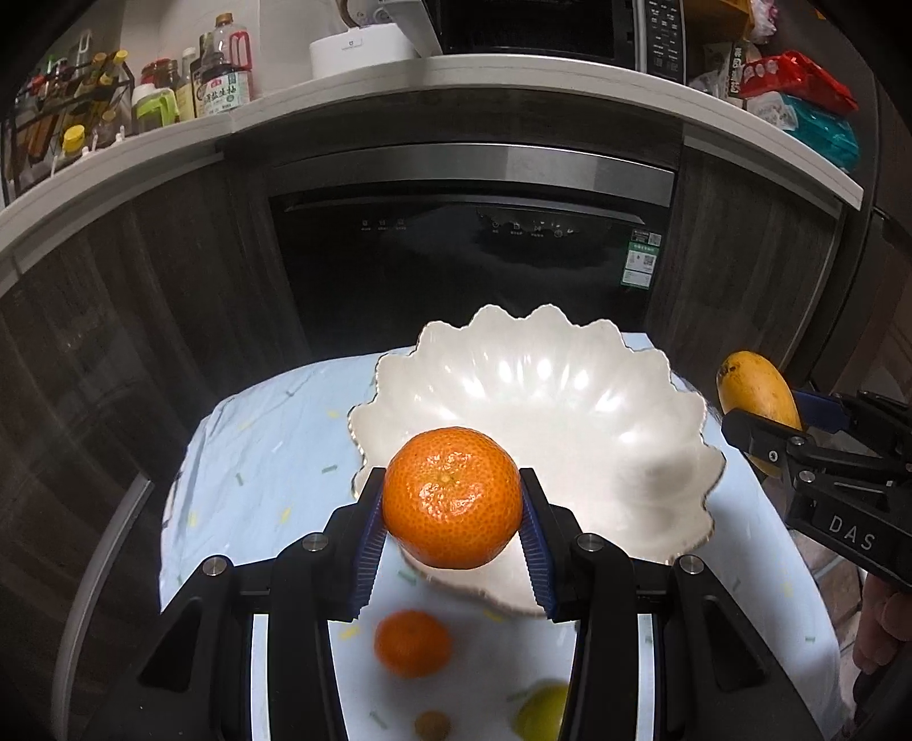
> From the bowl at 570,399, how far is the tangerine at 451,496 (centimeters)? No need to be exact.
27 centimeters
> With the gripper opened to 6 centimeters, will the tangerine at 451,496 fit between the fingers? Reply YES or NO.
YES
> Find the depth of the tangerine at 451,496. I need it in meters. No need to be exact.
0.09 meters
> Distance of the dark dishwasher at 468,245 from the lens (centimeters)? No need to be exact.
45 centimeters
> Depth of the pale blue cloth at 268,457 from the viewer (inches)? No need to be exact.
12 inches
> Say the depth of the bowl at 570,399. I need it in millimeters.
330 millimeters
